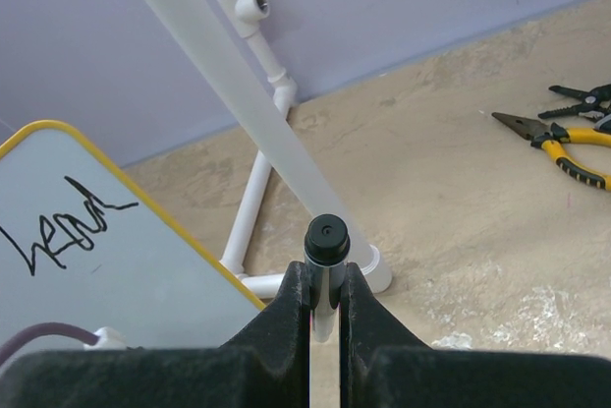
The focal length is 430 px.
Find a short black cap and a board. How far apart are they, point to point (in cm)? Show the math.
Short black cap: pixel (327, 235), depth ≈ 9.9 cm
Board: pixel (43, 244), depth ≈ 32.4 cm
Difference in the image plane ≈ 22.0 cm
Depth difference = 32.4 - 9.9 = 22.5 cm
Total distance = √(difference in the image plane² + depth difference²) = √(22.0² + 22.5²) = 31.5 cm
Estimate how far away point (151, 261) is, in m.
0.353
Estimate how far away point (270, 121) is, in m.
0.267
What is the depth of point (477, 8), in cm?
58.7
